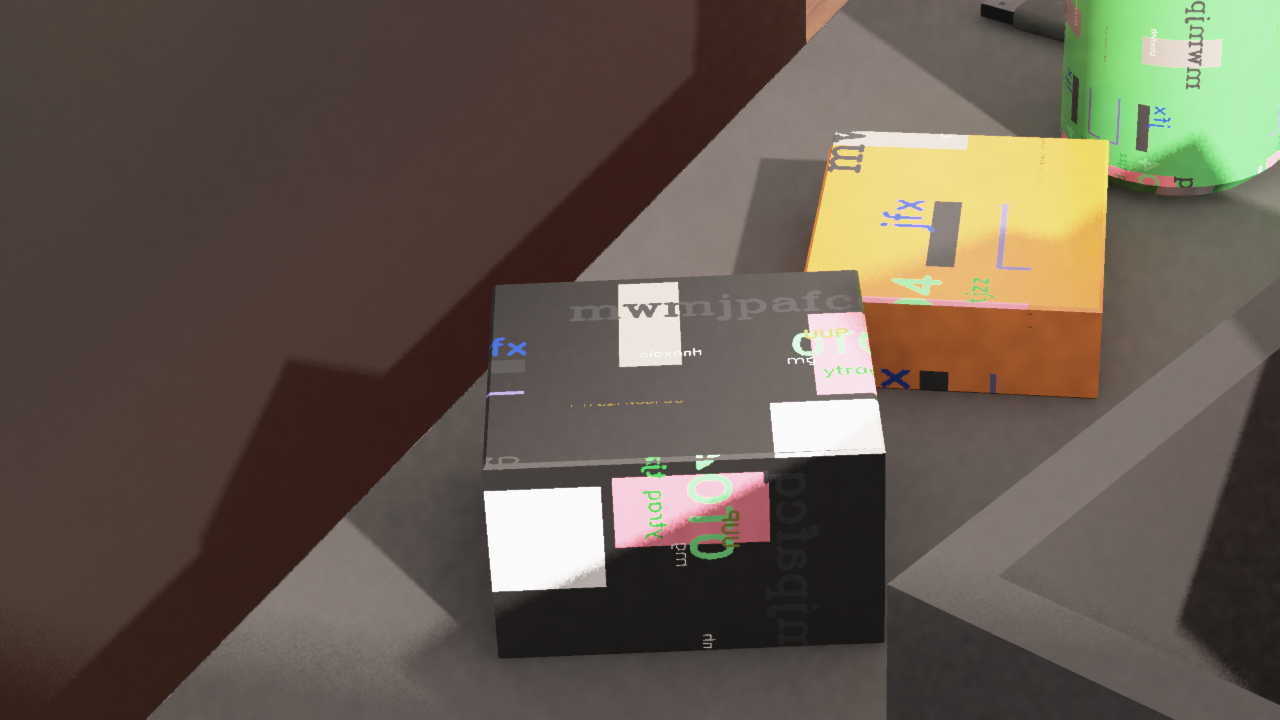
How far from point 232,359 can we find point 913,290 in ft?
0.615

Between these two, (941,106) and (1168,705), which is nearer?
(1168,705)

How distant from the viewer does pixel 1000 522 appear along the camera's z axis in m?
0.454

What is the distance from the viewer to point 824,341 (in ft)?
2.066

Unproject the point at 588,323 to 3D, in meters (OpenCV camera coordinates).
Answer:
(-0.012, -0.008, 0.640)

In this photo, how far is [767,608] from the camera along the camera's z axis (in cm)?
61.5

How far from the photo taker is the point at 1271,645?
0.536 metres

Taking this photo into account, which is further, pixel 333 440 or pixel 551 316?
pixel 333 440

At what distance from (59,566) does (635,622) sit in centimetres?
17.0

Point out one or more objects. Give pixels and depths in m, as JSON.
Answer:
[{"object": "box", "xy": [683, 465], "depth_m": 0.595}]

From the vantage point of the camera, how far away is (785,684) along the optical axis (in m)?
0.611

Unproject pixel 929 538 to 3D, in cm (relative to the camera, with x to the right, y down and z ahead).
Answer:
(6.6, 4.1, 65.3)

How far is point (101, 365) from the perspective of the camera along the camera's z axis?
0.707 metres

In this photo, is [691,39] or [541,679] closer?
[541,679]

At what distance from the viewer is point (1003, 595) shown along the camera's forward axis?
43.9 centimetres

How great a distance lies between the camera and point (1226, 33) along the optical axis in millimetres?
748

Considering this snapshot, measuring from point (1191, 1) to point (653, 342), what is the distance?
0.199 m

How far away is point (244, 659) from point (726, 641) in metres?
0.105
